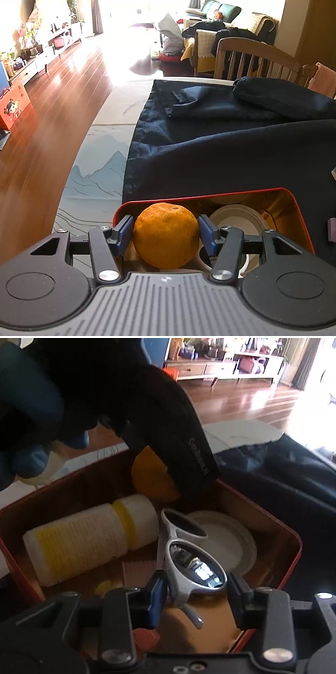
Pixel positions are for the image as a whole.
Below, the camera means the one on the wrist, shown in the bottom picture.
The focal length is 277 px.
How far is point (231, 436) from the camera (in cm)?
48.1
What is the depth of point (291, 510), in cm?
32.7
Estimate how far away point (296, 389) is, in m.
4.088
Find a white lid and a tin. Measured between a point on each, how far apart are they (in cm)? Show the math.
White lid: pixel (229, 538), depth ≈ 26.0 cm
Tin: pixel (291, 545), depth ≈ 24.0 cm
Difference across the image ≈ 5.6 cm
Depth difference = 26.0 - 24.0 = 2.0 cm
Straight-line distance = √(difference across the image² + depth difference²) = √(5.6² + 2.0²) = 5.9 cm
